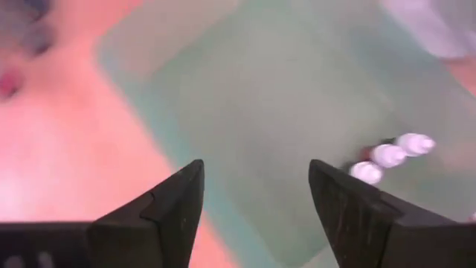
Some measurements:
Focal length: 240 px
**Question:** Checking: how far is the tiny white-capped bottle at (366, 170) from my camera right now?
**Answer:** About 6.9 inches.

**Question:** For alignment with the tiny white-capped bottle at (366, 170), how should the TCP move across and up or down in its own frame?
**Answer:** Right 3.2 inches / down 1.2 inches.

